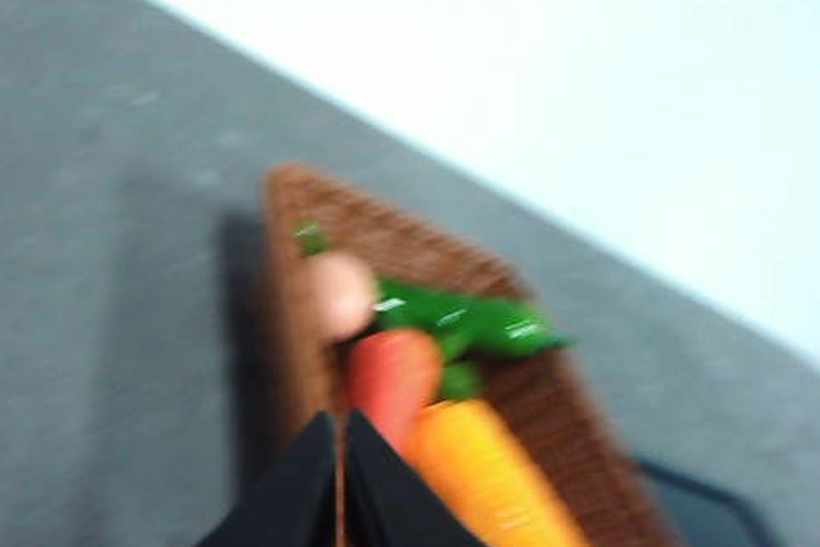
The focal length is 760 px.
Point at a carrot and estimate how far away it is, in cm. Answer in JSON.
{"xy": [392, 380], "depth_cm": 35.0}
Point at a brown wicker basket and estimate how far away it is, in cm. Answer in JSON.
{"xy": [539, 397], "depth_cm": 42.7}
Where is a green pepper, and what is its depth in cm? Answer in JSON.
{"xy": [483, 323], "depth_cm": 43.4}
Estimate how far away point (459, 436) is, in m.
0.34
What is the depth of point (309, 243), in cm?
42.1
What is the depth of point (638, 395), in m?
0.63
